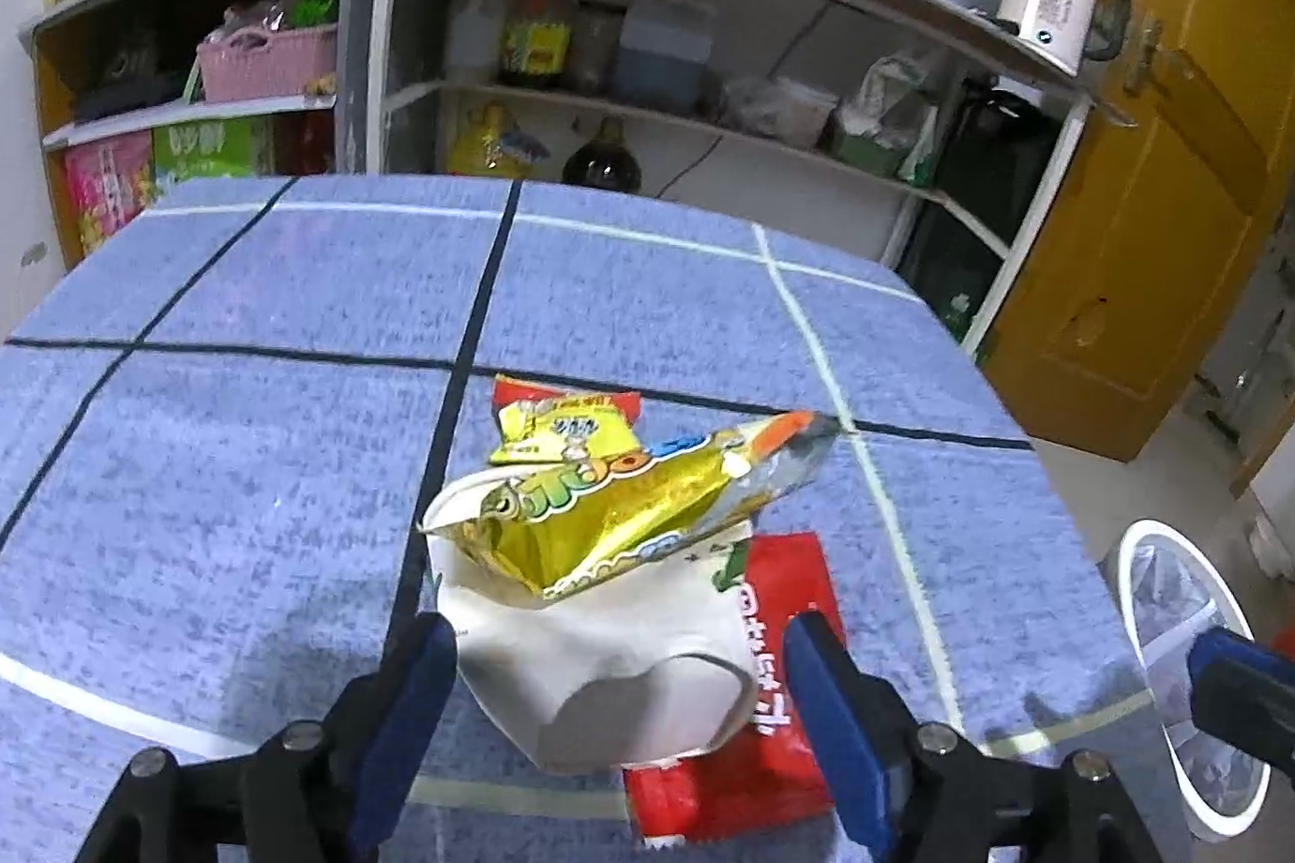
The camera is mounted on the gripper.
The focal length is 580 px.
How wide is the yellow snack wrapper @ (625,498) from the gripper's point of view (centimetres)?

Approximately 2.7 centimeters

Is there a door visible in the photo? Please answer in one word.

Yes

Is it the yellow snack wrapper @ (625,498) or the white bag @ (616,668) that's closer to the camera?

The white bag

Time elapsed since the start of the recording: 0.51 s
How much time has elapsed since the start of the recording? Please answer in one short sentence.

The elapsed time is 0.51 s.

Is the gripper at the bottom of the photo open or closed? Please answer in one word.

Open

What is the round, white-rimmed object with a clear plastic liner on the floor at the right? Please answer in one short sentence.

It is a waste bin.

